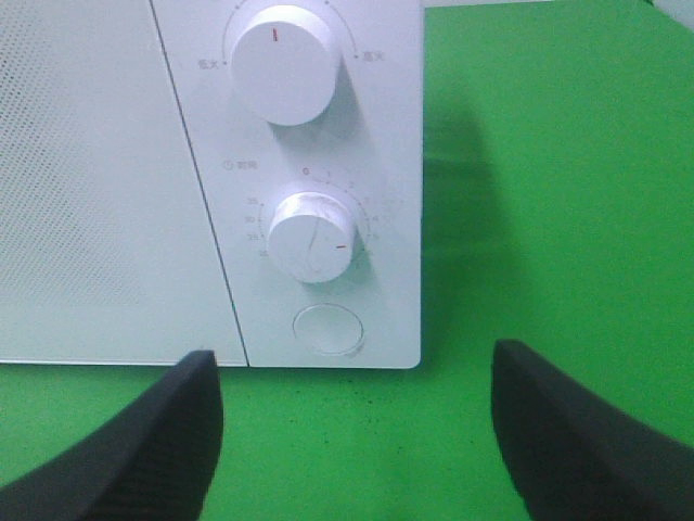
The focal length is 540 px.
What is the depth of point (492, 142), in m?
0.53
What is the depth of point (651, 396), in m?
0.29
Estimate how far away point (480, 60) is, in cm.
70.3
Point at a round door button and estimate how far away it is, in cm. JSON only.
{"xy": [328, 329], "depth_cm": 27.4}
